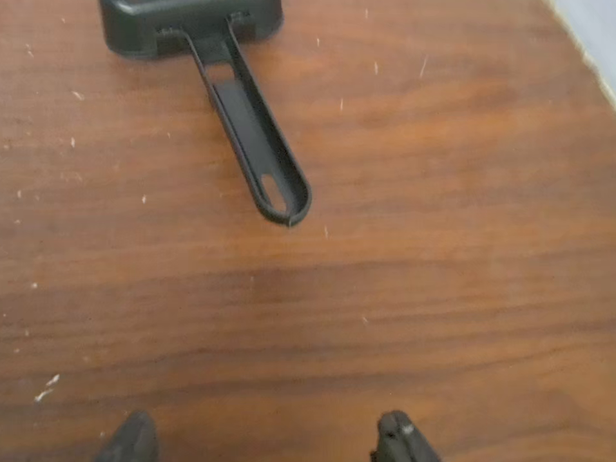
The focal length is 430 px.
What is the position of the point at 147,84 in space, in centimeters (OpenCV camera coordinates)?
(-8.6, -7.3, 21.8)

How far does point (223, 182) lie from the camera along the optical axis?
20.2cm

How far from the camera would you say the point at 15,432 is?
0.145 meters

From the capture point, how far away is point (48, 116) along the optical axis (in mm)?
199

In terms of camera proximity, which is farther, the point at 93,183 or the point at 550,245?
the point at 550,245

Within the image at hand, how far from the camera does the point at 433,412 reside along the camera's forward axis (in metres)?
0.178

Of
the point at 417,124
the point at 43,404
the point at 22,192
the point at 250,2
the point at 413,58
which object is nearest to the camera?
the point at 43,404

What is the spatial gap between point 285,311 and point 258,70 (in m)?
0.129

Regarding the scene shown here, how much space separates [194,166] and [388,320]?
0.357 feet

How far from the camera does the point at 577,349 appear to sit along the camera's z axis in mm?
202

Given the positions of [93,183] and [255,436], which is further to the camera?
[93,183]

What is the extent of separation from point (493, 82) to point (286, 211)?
179mm

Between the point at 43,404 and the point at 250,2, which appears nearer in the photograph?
the point at 43,404

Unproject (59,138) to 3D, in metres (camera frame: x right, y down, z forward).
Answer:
(-0.120, -0.042, 0.195)

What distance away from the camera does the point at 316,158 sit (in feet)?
0.716

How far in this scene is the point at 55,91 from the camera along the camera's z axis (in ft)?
0.677

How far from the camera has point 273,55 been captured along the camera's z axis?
0.245 meters

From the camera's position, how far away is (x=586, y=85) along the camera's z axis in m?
0.282

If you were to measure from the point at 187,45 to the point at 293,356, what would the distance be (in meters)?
0.157

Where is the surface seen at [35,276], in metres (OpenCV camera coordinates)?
(-0.111, 0.017, 0.167)

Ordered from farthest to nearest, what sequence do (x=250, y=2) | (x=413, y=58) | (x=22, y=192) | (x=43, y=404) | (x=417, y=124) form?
(x=413, y=58), (x=417, y=124), (x=250, y=2), (x=22, y=192), (x=43, y=404)

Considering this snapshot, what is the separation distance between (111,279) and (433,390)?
0.444 ft

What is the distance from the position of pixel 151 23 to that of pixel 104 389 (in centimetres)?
15.9
